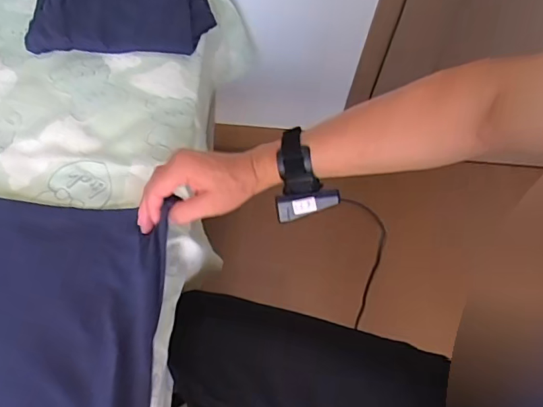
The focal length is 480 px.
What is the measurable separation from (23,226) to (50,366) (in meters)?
0.192

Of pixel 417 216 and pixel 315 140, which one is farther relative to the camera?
pixel 417 216

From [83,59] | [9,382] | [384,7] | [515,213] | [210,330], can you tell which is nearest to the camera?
[9,382]

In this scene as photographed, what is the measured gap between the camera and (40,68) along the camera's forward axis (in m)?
0.773

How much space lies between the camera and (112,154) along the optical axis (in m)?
0.671

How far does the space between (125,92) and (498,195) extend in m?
0.553

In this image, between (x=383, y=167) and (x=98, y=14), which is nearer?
(x=383, y=167)

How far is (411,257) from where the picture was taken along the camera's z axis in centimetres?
70.7

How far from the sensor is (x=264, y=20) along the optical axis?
1517mm

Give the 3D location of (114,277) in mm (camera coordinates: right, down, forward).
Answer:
(-180, 85, 529)

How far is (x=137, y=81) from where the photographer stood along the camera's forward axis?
782 millimetres

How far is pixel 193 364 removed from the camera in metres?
0.545

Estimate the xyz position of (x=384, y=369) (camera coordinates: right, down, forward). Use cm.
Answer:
(12.3, 18.6, 55.1)

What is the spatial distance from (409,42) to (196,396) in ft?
3.907

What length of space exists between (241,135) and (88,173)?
875 mm

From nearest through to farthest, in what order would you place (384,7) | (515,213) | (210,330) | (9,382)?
(9,382)
(210,330)
(515,213)
(384,7)

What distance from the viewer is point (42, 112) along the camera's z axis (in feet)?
2.323

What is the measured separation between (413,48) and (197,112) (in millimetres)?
907

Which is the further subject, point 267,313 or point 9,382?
point 267,313

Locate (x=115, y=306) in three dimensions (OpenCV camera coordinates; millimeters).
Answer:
(-172, 113, 506)

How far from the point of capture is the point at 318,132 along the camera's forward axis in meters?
0.526

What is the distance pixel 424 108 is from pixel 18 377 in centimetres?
47.5

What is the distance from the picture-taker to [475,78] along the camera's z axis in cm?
44.6
